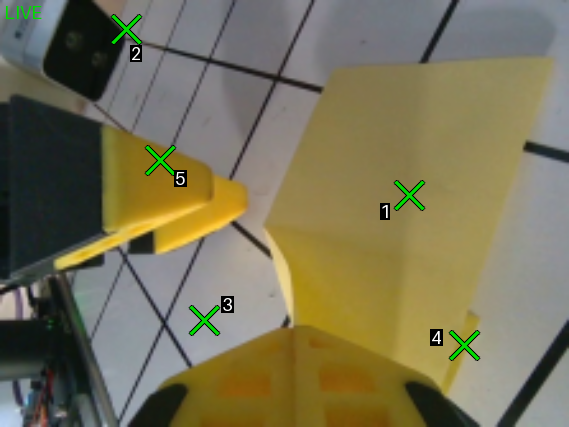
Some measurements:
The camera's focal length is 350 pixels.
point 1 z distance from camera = 15.4 cm.
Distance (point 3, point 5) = 14.9 cm.
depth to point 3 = 23.8 cm.
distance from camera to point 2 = 47.0 cm.
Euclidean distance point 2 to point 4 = 53.4 cm.
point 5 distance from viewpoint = 11.9 cm.
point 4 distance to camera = 13.1 cm.
